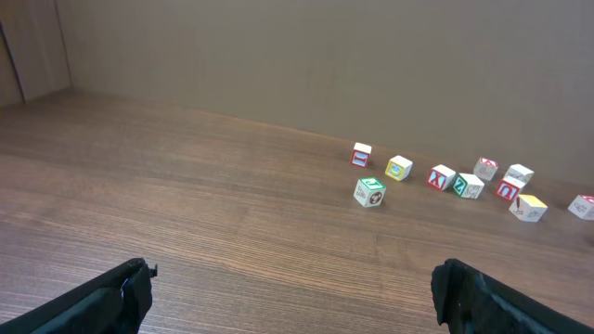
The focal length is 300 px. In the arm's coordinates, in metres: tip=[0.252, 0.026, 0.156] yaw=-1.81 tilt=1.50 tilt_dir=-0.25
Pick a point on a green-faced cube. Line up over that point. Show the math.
Green-faced cube: at (369, 189)
Going straight down, the gripper lands: below the picture
Offset right in the picture ≈ 0.123 m
Offset up in the picture ≈ 0.278 m
Picture right, in the arm's axes = (cos(yaw), sin(yaw)) = (cos(-1.81), sin(-1.81)) = (-0.237, -0.972)
Picture up, in the arm's axes = (-sin(yaw), cos(yaw)) = (0.972, -0.237)
Move = offset right × picture right + offset up × picture up = 0.123 × (-0.237, -0.972) + 0.278 × (0.972, -0.237) = (0.241, -0.185) m
Goal = tip + move = (0.252, 0.026) + (0.241, -0.185) = (0.493, -0.159) m
Length of the move = √(0.241² + (-0.185)²) = 0.304 m
Already lined up (within 0.02 m)? 0.304 ≥ 0.02, so no
